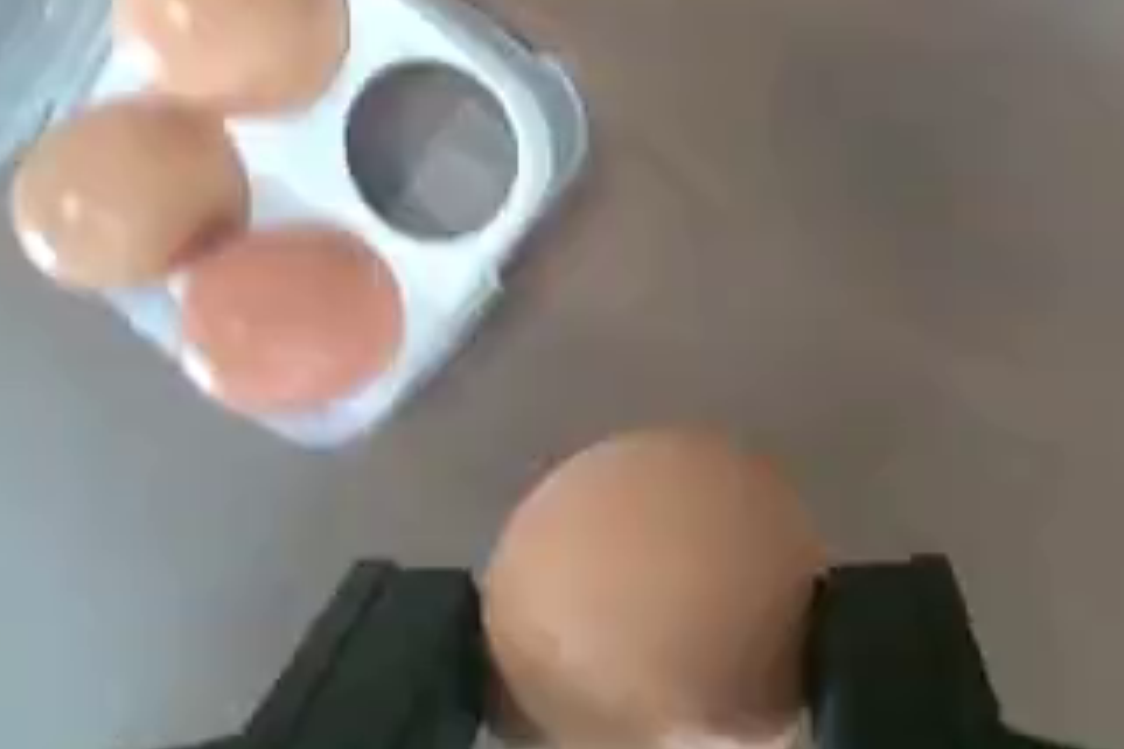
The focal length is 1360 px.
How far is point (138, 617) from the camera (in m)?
0.372
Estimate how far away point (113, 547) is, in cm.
36.9
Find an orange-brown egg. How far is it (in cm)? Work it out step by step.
Location: (134, 183)
Opposite edges: (23, 243), (229, 140)
Apparent span = sqrt((229 - 23)^2 + (243 - 140)^2) = 230 px
Real span: about 4.6 cm
Distance = focal length * real span / apparent span = 1360 * 4.6 / 230 = 27.2 cm
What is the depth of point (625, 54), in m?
0.311
